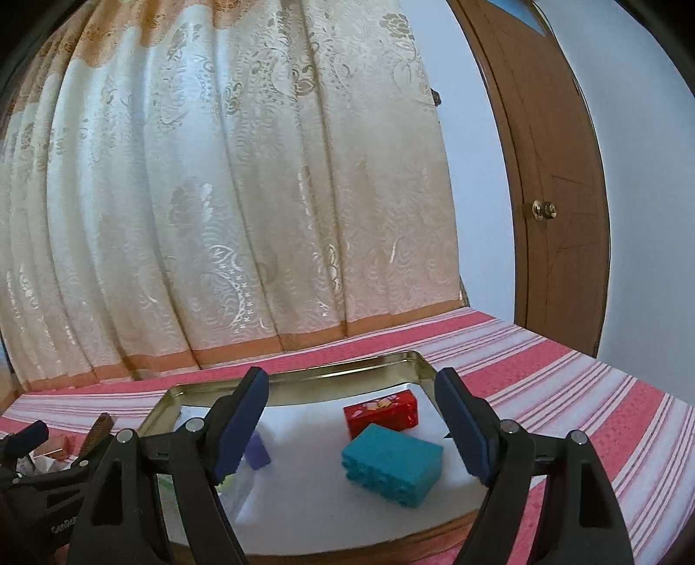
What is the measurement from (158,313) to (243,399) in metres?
0.377

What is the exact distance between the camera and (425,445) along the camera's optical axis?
16.2 centimetres

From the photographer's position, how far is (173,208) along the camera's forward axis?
0.330 metres

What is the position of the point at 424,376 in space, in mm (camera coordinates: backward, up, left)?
(-262, -81, -77)

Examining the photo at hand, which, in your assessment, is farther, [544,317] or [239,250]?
[544,317]

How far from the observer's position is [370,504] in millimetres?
149

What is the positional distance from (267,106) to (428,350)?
0.453 meters

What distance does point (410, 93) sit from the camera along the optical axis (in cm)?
35.3

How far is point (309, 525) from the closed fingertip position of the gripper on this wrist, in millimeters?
125

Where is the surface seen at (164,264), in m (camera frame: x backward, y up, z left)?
(-0.354, 0.057, 0.301)

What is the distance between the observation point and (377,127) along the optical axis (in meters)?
0.365

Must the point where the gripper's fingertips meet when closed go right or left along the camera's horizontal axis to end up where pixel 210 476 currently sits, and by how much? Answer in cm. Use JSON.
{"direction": "left", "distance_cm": 4.0}

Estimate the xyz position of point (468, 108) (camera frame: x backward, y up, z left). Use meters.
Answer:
(-0.500, 0.481, -0.297)

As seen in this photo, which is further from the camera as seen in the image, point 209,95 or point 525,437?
point 209,95

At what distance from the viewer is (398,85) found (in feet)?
1.135

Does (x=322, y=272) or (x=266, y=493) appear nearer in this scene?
(x=266, y=493)

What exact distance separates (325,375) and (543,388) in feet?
0.826

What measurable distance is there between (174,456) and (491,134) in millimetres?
792

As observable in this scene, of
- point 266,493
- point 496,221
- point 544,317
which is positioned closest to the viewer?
point 266,493

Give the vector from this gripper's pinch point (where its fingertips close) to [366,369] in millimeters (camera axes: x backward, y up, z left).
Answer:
(-153, -40, -17)

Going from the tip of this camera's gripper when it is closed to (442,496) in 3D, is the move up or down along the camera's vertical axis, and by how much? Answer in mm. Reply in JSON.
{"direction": "down", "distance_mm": 103}

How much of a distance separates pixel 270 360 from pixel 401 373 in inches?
8.99

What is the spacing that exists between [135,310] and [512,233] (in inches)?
33.86

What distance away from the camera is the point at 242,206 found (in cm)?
36.6

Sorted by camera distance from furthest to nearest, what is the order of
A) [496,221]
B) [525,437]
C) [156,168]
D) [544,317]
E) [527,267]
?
[544,317]
[527,267]
[496,221]
[156,168]
[525,437]

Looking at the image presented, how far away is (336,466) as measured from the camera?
0.192 metres

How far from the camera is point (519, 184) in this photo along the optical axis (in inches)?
22.91
